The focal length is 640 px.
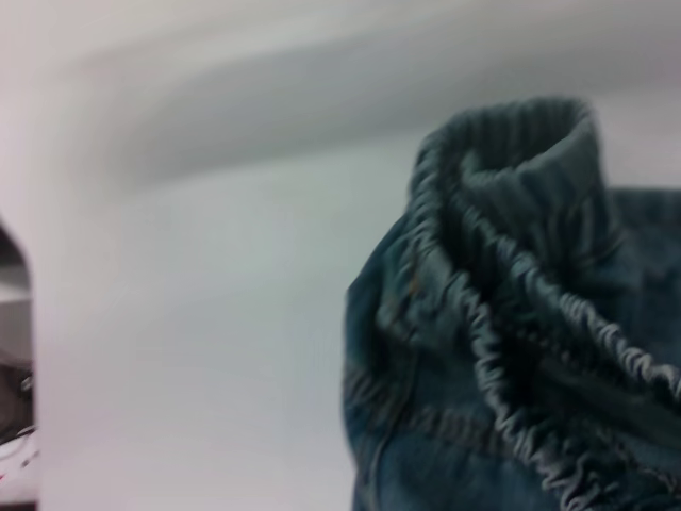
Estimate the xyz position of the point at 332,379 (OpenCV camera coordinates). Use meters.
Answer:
(-0.007, 0.054, 0.283)

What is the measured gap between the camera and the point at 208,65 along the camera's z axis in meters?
0.351

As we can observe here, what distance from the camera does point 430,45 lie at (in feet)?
1.072

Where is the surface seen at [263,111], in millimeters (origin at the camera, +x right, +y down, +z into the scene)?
(-44, -76, 335)

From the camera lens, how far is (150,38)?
0.365 meters

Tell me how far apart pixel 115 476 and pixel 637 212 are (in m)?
0.253

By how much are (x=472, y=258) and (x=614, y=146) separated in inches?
3.87

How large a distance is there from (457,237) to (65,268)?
0.203 metres

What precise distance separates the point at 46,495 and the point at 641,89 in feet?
1.071

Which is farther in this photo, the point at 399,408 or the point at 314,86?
the point at 314,86

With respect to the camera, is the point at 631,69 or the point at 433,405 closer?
the point at 433,405

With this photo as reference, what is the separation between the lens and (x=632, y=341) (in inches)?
9.81

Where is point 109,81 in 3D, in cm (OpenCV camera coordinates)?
(-13.3, -9.8, 36.2)

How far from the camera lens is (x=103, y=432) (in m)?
0.298

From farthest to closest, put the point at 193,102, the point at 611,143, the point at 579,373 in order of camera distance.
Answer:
the point at 193,102
the point at 611,143
the point at 579,373

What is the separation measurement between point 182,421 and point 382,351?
0.103 metres

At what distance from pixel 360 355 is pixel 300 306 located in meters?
0.053

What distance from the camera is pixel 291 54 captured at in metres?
0.342

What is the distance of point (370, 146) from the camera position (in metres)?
0.316

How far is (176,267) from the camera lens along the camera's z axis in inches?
12.47

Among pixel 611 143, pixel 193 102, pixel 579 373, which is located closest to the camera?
pixel 579 373

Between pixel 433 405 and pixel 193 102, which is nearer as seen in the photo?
pixel 433 405

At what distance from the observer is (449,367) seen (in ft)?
0.805
